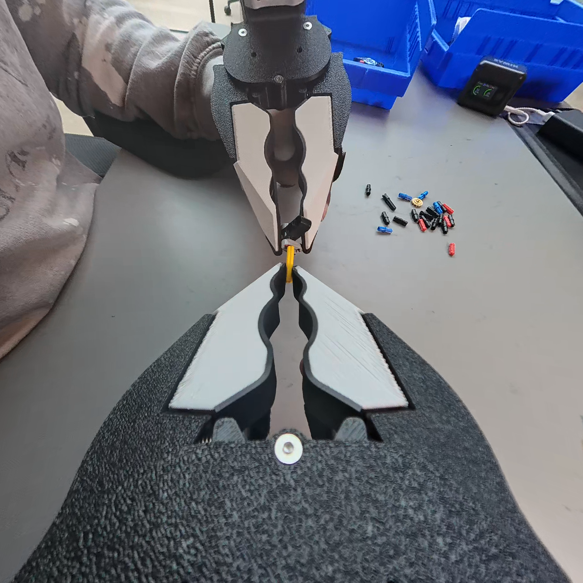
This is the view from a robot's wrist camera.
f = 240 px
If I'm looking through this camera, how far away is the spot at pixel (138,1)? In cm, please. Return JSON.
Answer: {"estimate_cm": 247}
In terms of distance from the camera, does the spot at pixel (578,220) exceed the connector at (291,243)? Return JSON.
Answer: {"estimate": true}
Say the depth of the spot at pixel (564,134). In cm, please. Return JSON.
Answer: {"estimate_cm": 39}
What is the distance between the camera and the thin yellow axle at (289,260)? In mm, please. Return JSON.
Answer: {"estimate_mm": 145}
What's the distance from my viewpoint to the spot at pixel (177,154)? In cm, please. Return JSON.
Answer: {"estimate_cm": 27}
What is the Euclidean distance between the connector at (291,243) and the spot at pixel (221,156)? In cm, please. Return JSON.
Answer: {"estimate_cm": 20}
